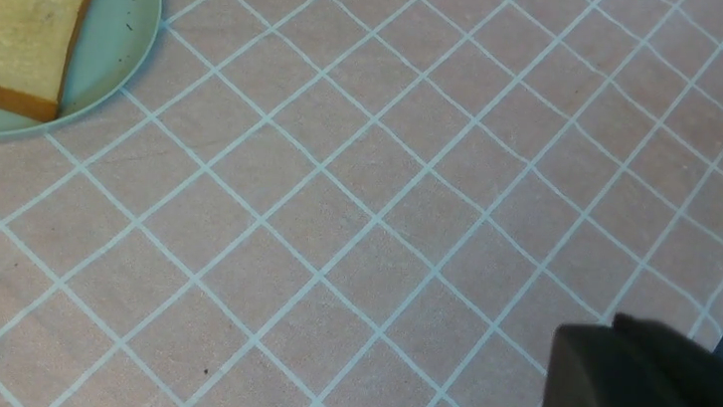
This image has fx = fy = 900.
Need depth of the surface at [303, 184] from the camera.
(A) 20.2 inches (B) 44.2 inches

A

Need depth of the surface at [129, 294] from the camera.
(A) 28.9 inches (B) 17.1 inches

B

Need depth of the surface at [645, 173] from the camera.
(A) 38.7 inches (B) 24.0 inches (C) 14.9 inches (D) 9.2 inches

B

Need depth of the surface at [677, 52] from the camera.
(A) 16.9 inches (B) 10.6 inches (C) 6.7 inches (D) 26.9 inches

D

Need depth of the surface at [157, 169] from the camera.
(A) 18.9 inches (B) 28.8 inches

A

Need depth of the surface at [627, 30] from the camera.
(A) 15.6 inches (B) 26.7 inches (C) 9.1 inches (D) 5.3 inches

B

